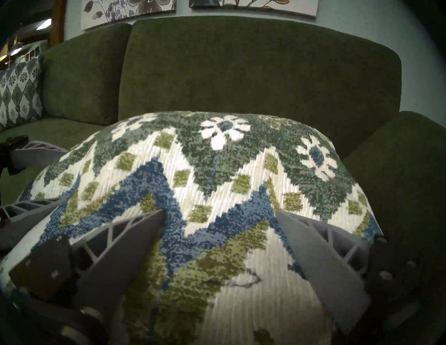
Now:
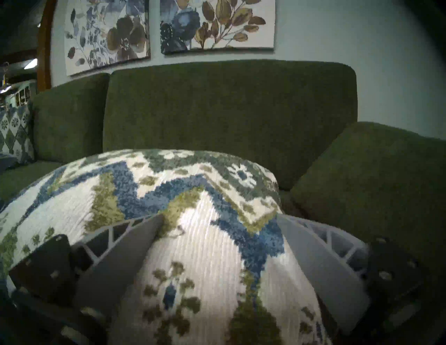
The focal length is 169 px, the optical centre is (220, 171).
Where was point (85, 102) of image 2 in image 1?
[102, 54]
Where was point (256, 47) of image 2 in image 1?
[297, 13]
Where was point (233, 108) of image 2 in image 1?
[274, 73]
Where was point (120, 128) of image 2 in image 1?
[140, 85]
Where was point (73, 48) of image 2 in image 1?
[91, 2]
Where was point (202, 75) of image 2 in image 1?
[241, 32]
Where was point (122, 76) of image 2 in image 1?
[144, 27]
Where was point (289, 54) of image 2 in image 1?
[330, 26]
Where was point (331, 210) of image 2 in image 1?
[380, 201]
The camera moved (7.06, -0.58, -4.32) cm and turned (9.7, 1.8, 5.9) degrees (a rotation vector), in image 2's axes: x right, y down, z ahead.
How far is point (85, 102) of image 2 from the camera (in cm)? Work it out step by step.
In image 1: (102, 54)
Lens distortion: too large to triangulate
Depth by eye: about 67.4 cm
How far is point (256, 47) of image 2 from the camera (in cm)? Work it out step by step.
In image 1: (297, 13)
Lens distortion: too large to triangulate
Depth by eye: about 77.3 cm
